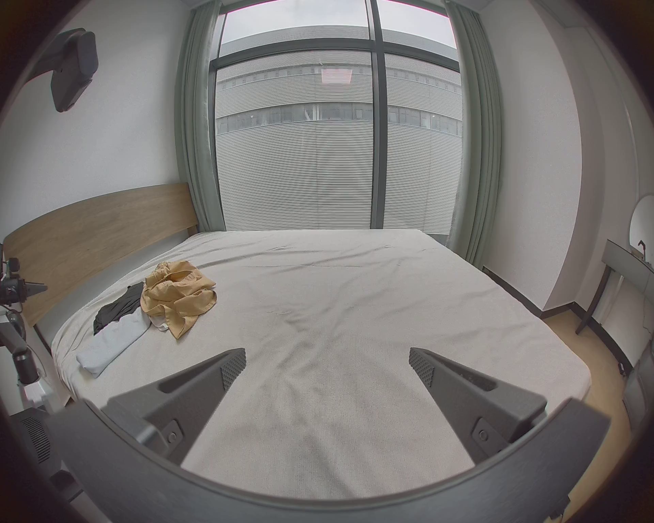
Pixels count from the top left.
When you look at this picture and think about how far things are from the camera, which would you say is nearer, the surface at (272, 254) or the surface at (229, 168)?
The surface at (272, 254).
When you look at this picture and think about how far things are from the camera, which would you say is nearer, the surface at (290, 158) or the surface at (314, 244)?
The surface at (314, 244).
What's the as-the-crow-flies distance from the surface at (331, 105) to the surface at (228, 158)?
About 0.99 m.
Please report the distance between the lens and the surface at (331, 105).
About 1.15 m.
